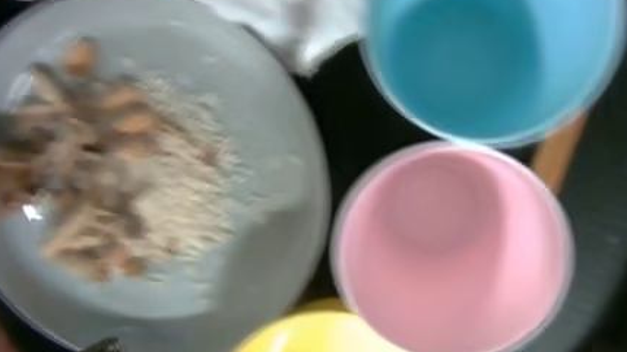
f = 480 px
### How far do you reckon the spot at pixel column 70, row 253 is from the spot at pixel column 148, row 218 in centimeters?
4.8 cm.

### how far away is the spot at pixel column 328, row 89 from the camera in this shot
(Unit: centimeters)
23.8 cm.

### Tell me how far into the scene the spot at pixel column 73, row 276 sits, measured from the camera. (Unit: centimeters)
26.2 cm.

